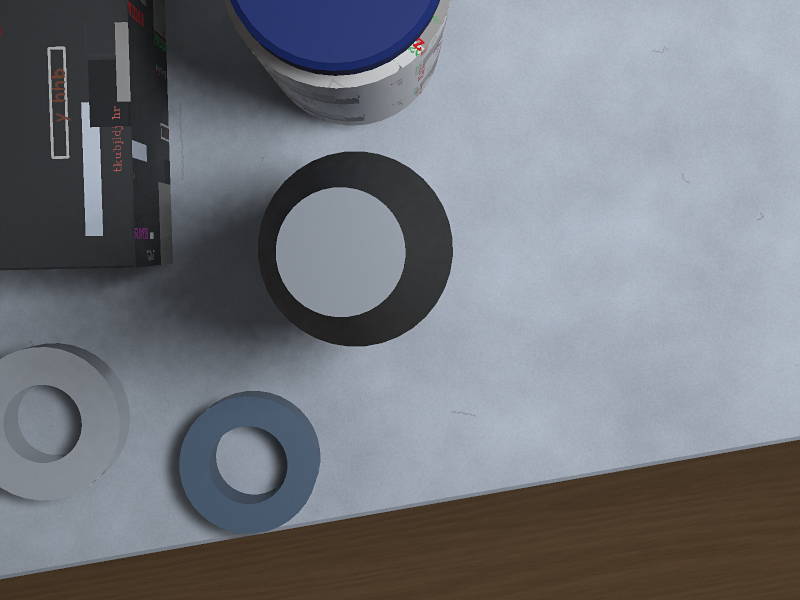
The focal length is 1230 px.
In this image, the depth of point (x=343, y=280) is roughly 28.3 centimetres.
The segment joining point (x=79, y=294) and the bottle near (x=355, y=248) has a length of 26.3 centimetres.
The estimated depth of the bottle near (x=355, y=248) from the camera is 28.3 centimetres.
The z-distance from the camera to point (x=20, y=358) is 49.7 centimetres.
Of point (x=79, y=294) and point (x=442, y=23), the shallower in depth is point (x=442, y=23).
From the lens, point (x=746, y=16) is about 50.9 centimetres away.
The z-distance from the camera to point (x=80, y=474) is 49.9 centimetres.
